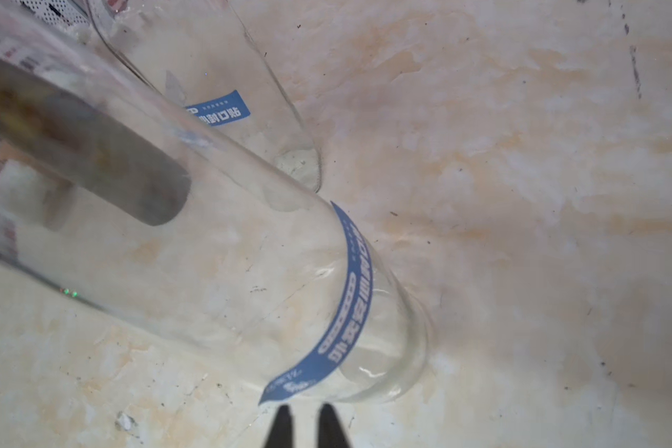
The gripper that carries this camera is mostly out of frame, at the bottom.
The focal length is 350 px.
Right or left: which way to slide the gripper toward the blue label at x=223, y=110?
Answer: left
How far does the bottle at x=167, y=24 sit to either side of the jaws?
Answer: left by 6.7 cm
From the camera, how far is the blue label at x=223, y=110?
Answer: approx. 21.7 cm
To aim at the bottle at x=167, y=24, must I shift up or down in what my camera sees?
Answer: up
What's the approach distance from the fingertips to the bottle at x=167, y=24?
Answer: approx. 13.6 cm
